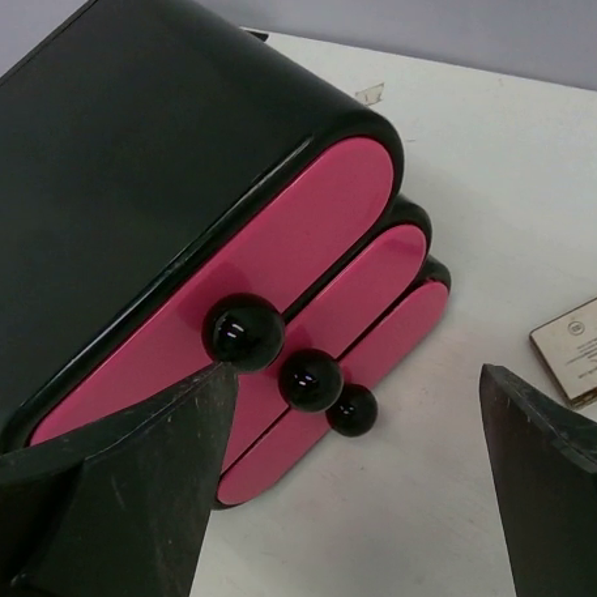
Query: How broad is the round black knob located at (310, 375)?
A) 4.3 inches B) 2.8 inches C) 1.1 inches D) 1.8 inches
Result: C) 1.1 inches
